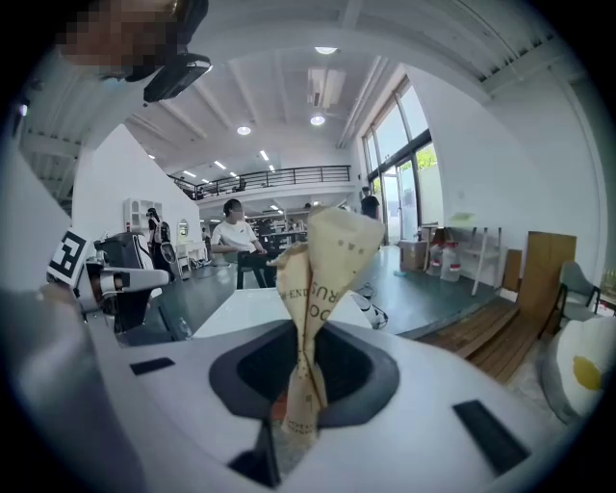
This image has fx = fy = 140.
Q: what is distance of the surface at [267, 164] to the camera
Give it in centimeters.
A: 686.6 cm
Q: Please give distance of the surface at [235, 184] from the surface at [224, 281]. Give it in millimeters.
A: 6186 mm
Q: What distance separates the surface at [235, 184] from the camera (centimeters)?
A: 666.6 cm
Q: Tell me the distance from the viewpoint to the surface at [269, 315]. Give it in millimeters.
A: 543 mm
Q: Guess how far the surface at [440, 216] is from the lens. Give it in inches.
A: 94.8 in
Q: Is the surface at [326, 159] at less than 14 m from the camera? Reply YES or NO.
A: YES
